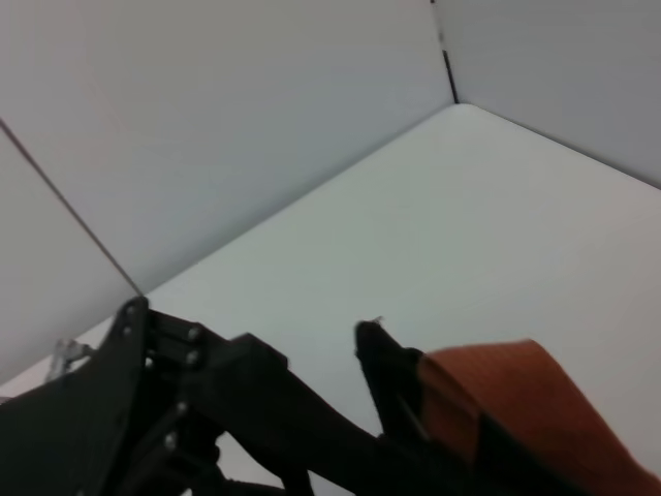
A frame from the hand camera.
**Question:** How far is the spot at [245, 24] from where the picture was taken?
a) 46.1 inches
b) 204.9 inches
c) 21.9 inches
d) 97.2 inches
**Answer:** c)

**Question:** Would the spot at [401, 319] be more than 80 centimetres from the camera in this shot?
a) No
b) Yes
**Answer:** a)

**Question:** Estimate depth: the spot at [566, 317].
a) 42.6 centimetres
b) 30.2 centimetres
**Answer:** a)

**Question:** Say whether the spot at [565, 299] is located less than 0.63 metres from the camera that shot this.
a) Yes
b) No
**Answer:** a)

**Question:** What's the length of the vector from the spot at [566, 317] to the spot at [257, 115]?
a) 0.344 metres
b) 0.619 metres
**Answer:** a)

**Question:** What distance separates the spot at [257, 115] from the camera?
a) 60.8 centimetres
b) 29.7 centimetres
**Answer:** a)

